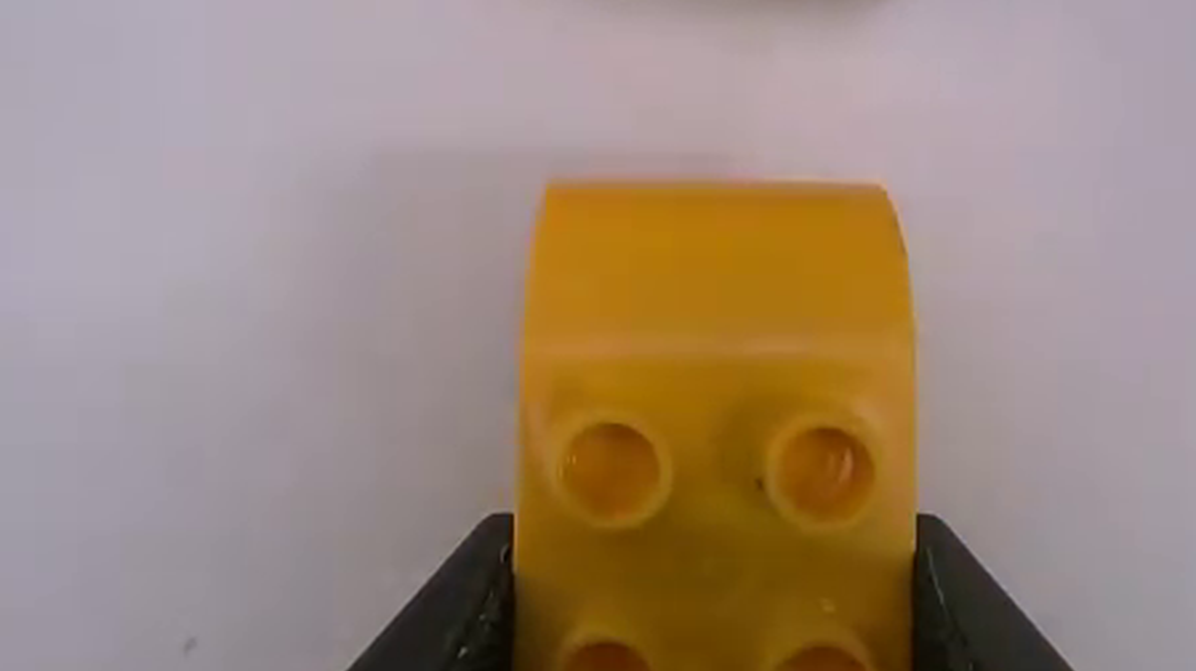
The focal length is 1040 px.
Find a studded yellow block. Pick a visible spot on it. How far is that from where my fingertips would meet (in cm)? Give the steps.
Where the fingertips would meet: at (702, 576), depth ≈ 9.5 cm
Studded yellow block: at (717, 355), depth ≈ 8.7 cm
Ahead = object depth - fingertip depth = 8.7 - 9.5 = -0.8 cm
Right of the fingertips ≈ 0.1 cm
Down from the fingertips ≈ -2.1 cm
Distance = √(ahead² + right² + down²) = √((-0.8)² + 0.1² + (-2.1)²) = 2.2 cm
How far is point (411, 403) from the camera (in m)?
0.115
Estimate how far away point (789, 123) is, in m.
0.118
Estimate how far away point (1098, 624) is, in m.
0.111
